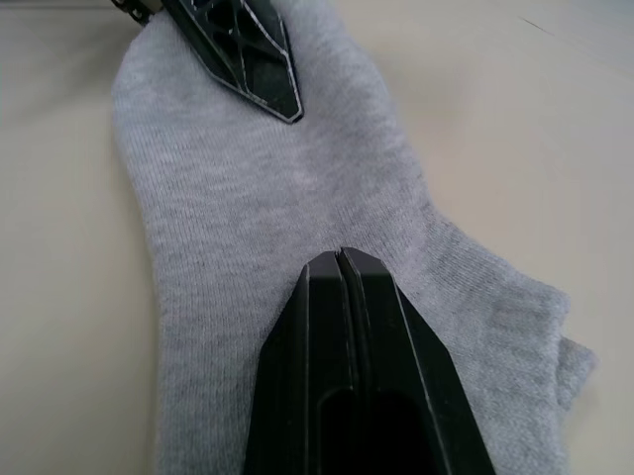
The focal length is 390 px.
Operator: What's the camera's distance to pixel (203, 457)? Measure in inches.
Robot: approximately 2.6 inches
Operator: By what amount is pixel (246, 269) deeper than pixel (357, 357)? Measure in inches.
Robot: approximately 1.2 inches
Operator: At what distance from the camera does pixel (521, 461) appear? Measure in inches.
Robot: approximately 2.8 inches
Operator: What depth does the camera see pixel (192, 353) at? Measure in inches.
Robot: approximately 3.0 inches
Operator: Quick one: depth of pixel (515, 308)? Measure in inches.
Robot: approximately 3.5 inches
